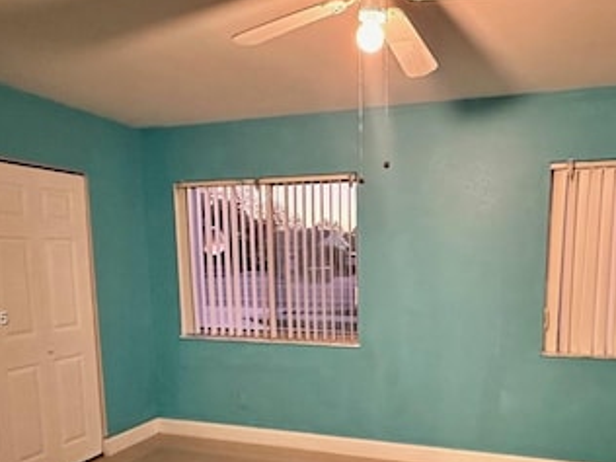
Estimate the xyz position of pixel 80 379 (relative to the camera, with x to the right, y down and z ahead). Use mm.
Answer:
(-1593, 1110, 3611)

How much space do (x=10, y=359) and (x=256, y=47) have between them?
2.40 metres

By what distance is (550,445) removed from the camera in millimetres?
2791

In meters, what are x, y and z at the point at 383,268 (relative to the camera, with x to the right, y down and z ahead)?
(0.56, 0.29, 3.39)

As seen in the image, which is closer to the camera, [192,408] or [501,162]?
[501,162]

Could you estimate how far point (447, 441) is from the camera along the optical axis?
3.10 m

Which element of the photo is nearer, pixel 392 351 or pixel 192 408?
pixel 392 351

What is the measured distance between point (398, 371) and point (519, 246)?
3.98 ft

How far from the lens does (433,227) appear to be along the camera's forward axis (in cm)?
325

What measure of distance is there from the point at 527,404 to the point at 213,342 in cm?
249

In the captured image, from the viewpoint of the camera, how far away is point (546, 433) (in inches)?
111

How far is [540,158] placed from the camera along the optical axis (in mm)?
2984

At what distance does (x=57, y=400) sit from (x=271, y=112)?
2.49 m

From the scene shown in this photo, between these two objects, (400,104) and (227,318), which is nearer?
(400,104)

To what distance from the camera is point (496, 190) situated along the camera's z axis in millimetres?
3089

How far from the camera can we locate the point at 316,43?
2487mm

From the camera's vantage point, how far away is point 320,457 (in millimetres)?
3390

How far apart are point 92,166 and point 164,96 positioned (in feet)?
2.86

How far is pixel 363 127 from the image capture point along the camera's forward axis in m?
3.50

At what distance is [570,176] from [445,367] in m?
1.49

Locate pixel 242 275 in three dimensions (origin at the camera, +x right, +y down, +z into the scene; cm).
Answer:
(-47, 40, 392)
